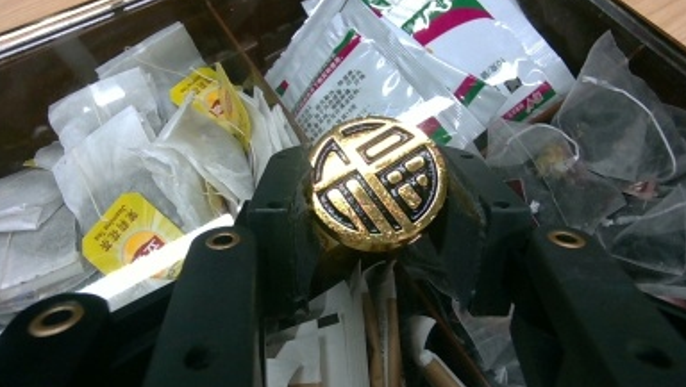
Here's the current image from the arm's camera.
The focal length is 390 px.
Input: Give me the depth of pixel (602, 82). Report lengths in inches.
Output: Approximately 5.2 in
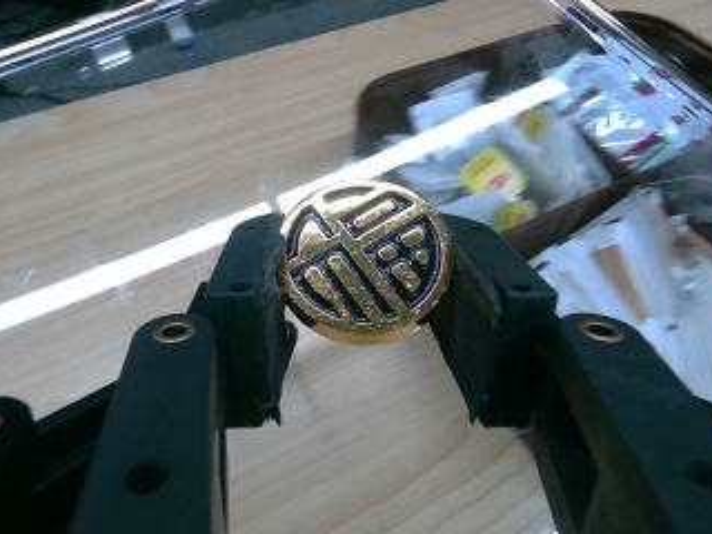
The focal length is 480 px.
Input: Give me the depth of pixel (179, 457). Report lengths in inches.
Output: Approximately 2.0 in
